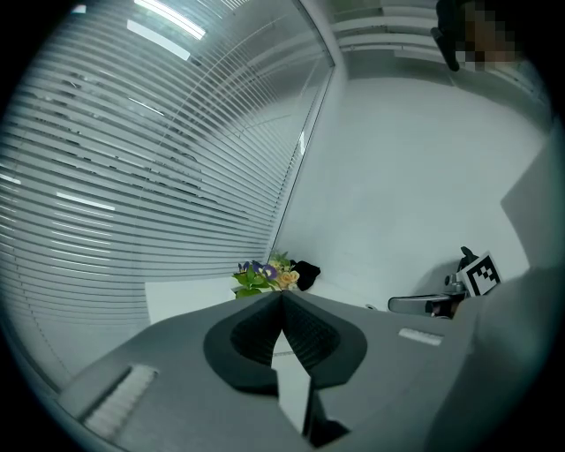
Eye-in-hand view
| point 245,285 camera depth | 26 centimetres. |
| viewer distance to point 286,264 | 52 centimetres. |
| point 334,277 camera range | 73 centimetres. |
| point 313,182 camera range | 90 centimetres. |
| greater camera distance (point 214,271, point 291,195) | Point 291,195. |
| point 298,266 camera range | 74 centimetres. |
